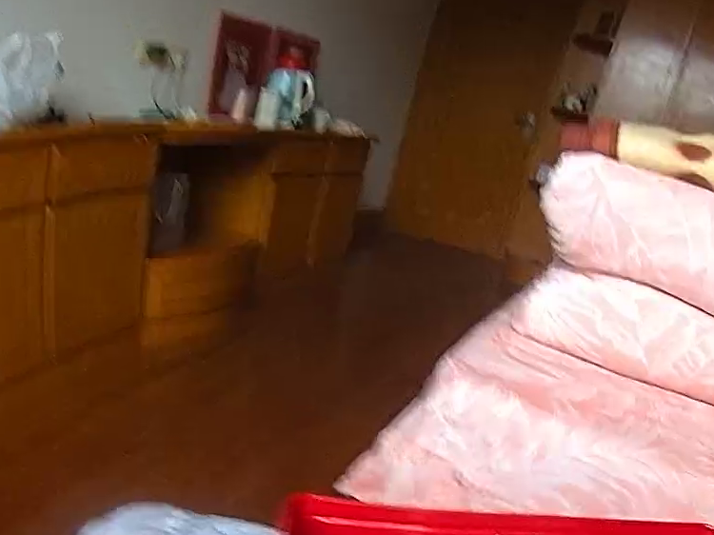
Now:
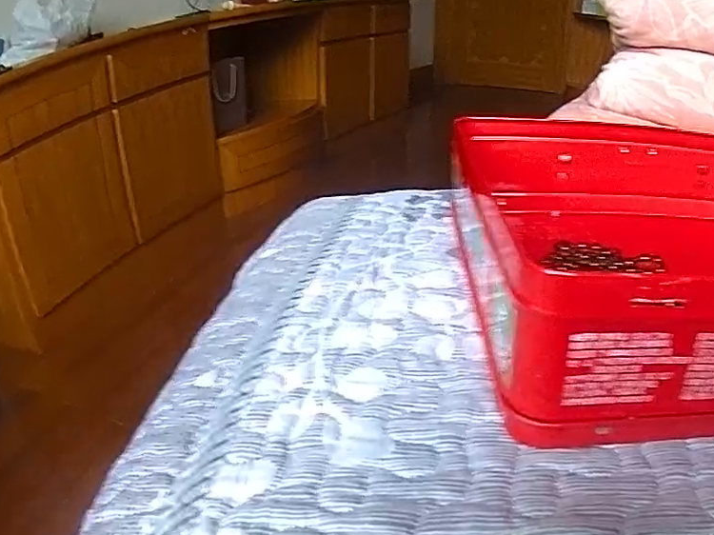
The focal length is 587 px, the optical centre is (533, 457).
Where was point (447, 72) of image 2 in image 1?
[395, 220]
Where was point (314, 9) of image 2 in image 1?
[271, 140]
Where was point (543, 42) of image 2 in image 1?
[493, 202]
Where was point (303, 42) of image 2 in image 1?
[254, 171]
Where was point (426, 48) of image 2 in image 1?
[379, 191]
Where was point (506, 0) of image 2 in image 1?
[467, 155]
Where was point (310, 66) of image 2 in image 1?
[257, 197]
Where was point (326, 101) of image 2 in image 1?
[265, 238]
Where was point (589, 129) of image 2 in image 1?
[464, 518]
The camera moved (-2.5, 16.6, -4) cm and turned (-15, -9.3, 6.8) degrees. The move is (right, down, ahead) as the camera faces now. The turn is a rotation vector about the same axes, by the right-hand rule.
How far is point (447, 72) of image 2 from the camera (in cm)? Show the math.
Match in image 1: (395, 220)
Lens distortion: too large to triangulate
Estimated depth ≈ 342.3 cm
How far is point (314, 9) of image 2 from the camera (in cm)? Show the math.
Match in image 1: (271, 140)
Lens distortion: too large to triangulate
Estimated depth ≈ 154.1 cm
